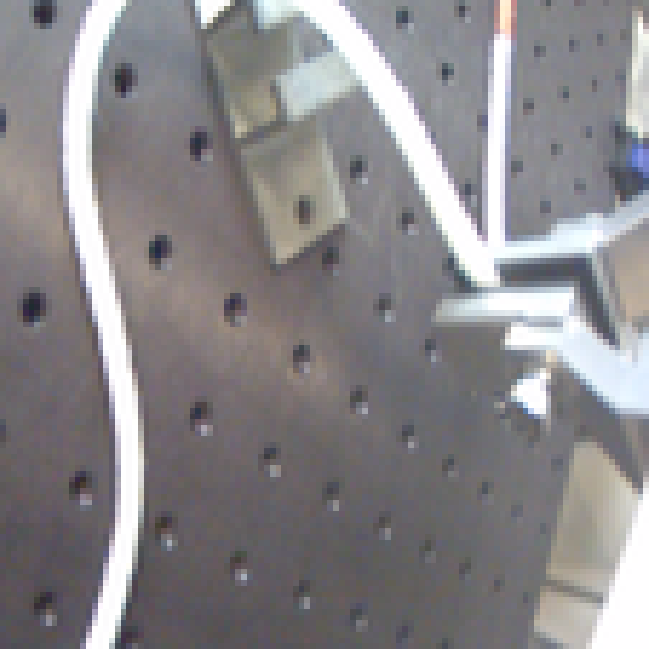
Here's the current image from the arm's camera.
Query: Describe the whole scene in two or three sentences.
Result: A dark surface with a grid of holes fills most of the view, and a white cable curves down its left side. Another white cable-like length runs from the top towards silvery metal parts on the right. A flat metal piece with a hole in it sits near the top, and more metallic and white shapes are at the lower right.
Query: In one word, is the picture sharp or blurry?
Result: Blurry
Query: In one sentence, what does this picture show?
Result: It shows a dark board covered in rows of holes, with white cable-like lines and metal pieces on it.
Query: How far is the point at 272,123 from where the picture was taken in cm?
Result: 14.5 cm.
